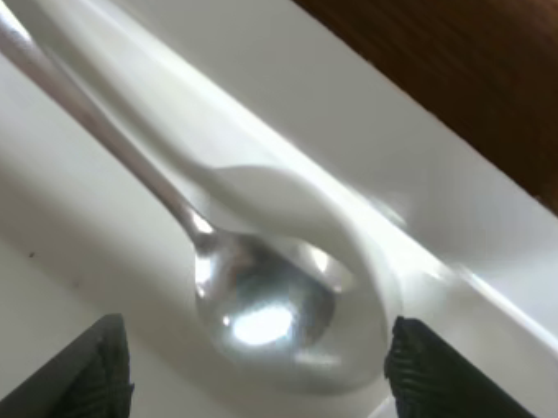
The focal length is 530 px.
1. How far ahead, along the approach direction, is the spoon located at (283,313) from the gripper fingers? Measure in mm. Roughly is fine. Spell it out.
Forty-nine millimetres.
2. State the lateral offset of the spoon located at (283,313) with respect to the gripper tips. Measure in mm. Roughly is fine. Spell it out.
Seven millimetres to the right.
